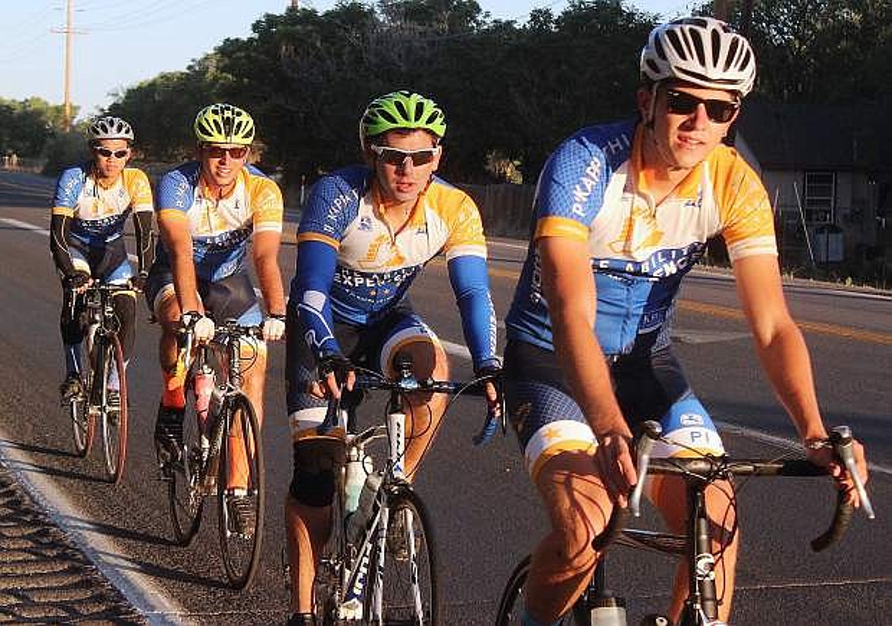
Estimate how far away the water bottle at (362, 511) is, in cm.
502.0
